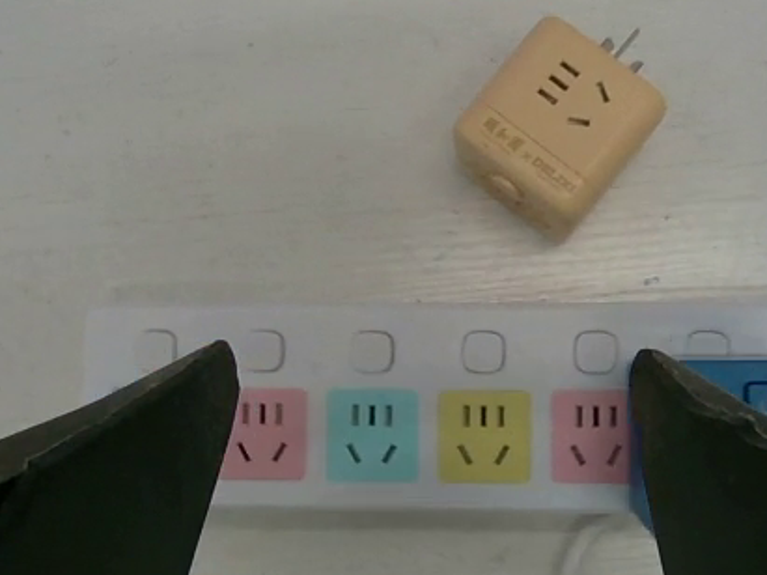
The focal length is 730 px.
Bucketing x into two bins where bin 0 is the right half, which does the tan cube-shaped plug located at (560, 120) fall in, column 0 or column 1?

column 0

If the image is given a quarter turn counterclockwise, would the tan cube-shaped plug located at (560, 120) end up below or above the white power strip located at (374, 406)?

above

